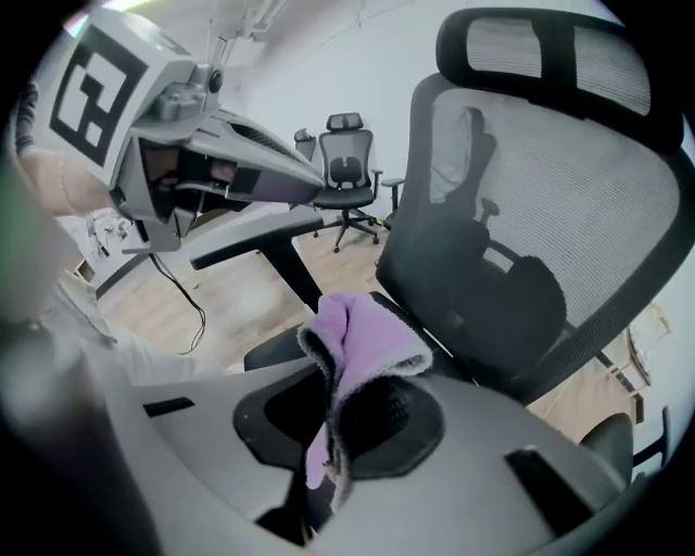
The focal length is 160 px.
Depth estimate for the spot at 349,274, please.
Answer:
124.1 centimetres
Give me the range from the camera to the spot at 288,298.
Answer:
110.5 centimetres
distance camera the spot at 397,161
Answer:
121.4 centimetres
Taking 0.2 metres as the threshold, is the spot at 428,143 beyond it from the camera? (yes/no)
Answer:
yes
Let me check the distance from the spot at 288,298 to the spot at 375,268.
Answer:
68.0 centimetres
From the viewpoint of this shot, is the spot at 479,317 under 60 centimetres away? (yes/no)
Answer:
yes
